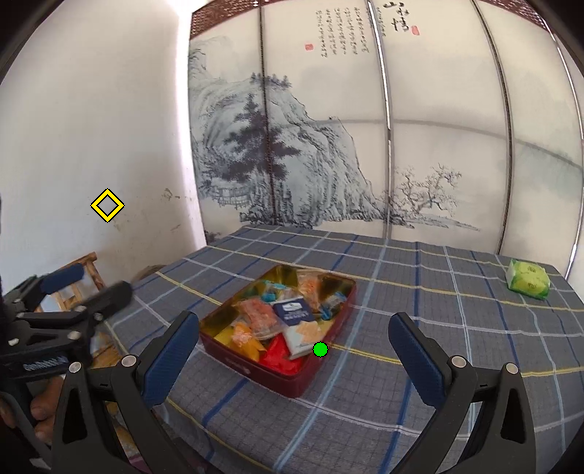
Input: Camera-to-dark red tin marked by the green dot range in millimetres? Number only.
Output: 268
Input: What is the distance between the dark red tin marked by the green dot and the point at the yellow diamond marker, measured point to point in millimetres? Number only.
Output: 1079
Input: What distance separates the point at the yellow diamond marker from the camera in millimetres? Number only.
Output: 770
